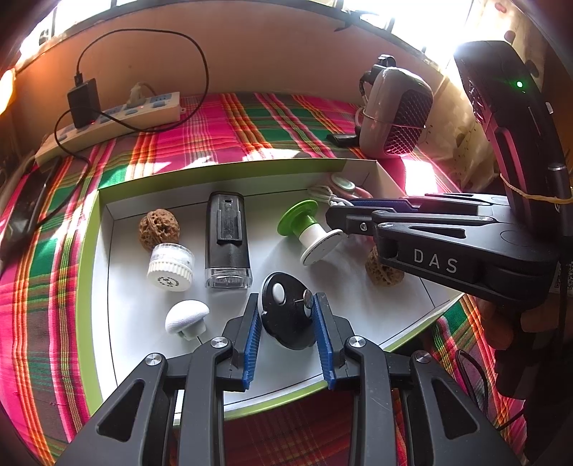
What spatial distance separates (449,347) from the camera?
13.4 centimetres

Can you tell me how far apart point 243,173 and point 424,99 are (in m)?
0.254

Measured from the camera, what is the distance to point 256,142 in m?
0.238

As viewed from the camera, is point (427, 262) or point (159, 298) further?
point (159, 298)

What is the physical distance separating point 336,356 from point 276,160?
5.37 inches

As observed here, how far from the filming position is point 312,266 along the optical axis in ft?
0.502

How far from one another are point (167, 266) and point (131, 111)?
0.266m

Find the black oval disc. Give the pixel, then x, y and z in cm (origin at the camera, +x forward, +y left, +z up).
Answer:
(287, 315), at (10.7, 0.0, -3.6)

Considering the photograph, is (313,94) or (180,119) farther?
(313,94)

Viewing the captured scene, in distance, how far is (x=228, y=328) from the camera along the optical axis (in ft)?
0.289

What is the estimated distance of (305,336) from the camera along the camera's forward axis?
109 millimetres

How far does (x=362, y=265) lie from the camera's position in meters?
0.162

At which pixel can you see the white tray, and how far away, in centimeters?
(125, 287), 11.4 centimeters

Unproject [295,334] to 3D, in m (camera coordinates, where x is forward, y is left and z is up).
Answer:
(0.106, -0.004, -0.046)

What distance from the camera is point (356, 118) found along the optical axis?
14.17 inches

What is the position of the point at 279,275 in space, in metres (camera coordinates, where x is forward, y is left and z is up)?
(0.114, 0.003, -0.017)

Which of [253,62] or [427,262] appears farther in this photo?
[253,62]

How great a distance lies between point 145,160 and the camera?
0.184 m

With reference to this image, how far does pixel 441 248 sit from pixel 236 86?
42.9 centimetres
